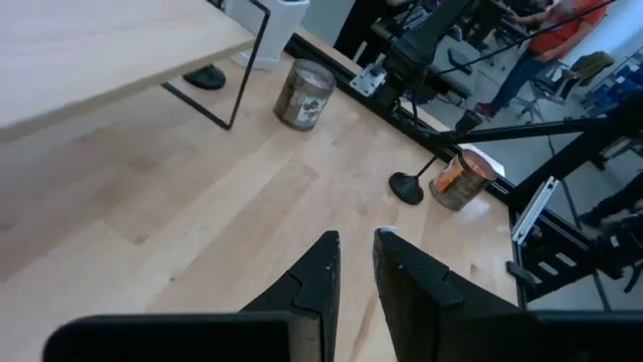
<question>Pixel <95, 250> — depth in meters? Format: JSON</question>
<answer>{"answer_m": 0.290}</answer>
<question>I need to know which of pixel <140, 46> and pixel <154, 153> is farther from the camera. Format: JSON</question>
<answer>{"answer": "pixel <154, 153>"}</answer>
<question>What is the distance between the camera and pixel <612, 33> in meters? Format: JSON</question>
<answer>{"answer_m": 3.819}</answer>
